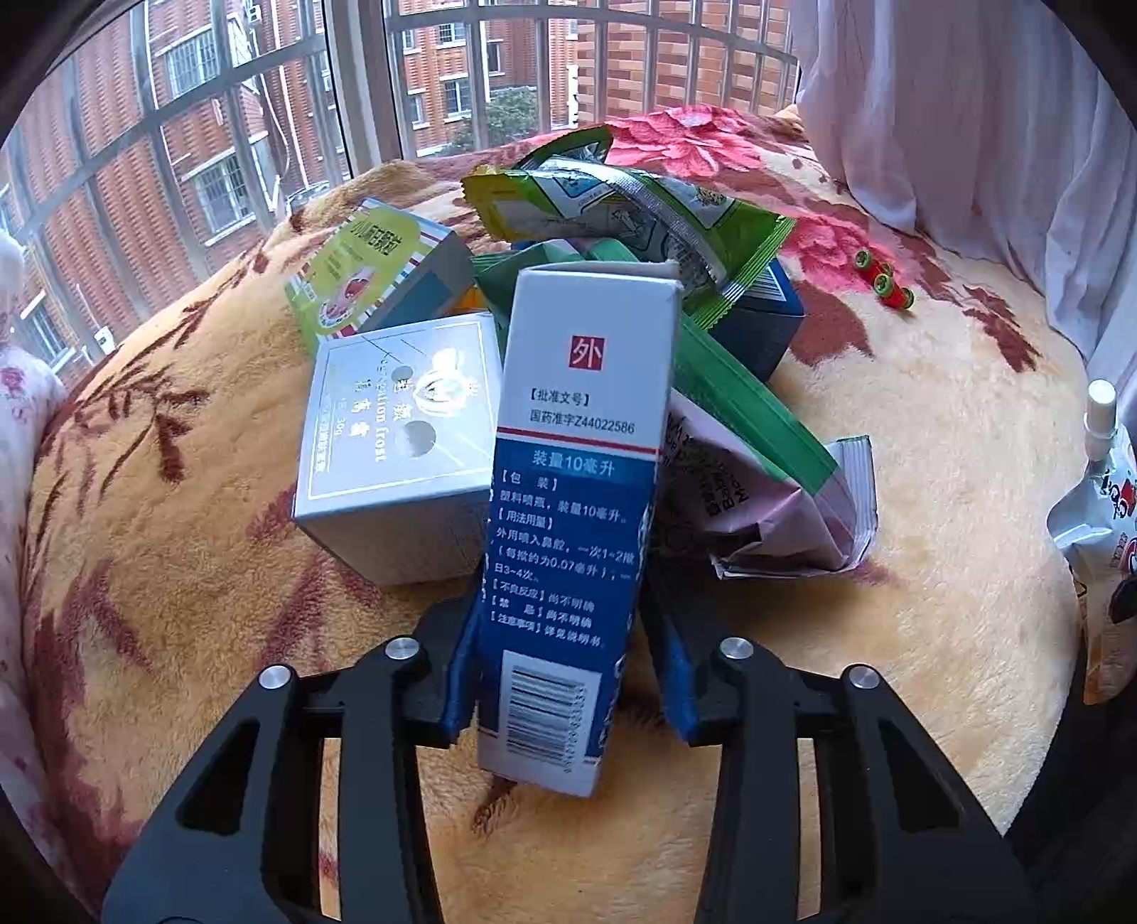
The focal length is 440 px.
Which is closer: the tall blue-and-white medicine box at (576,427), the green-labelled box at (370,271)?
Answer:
tall blue-and-white medicine box
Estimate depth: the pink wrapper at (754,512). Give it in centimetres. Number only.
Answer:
10
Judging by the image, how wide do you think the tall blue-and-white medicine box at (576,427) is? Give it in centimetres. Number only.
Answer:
3
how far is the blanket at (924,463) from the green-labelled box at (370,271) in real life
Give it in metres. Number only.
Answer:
0.30
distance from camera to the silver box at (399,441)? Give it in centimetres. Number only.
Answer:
10
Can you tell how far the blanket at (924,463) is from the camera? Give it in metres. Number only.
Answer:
0.18
